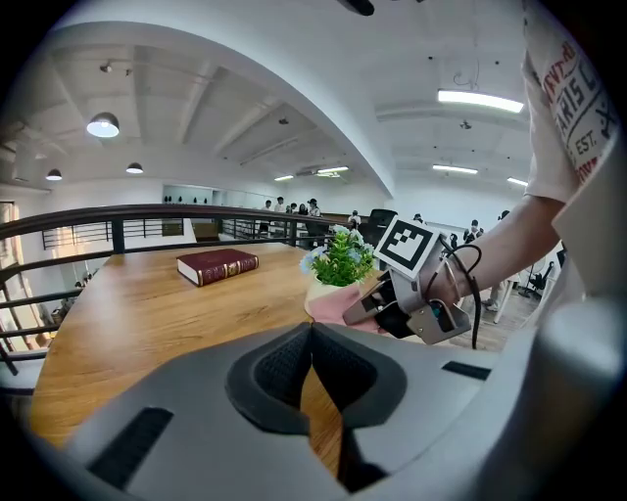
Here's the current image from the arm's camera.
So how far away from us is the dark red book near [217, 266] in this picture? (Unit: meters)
0.353 meters
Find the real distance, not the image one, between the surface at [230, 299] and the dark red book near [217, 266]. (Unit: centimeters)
11.6 centimeters
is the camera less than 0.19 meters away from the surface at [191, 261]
no
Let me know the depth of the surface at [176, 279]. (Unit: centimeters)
31.8 centimeters
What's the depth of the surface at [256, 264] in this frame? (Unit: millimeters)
485 millimeters
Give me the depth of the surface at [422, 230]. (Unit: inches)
6.0 inches
